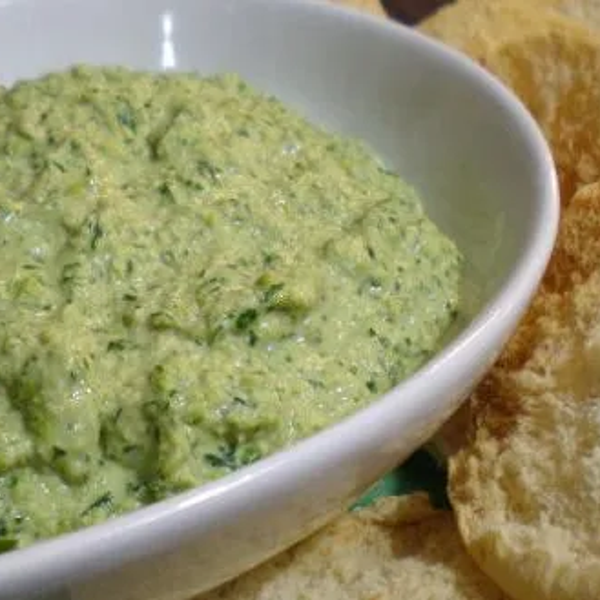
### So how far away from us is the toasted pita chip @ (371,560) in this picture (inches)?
11.4

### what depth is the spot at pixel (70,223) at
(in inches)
11.0

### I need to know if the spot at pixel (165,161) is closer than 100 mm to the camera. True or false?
false

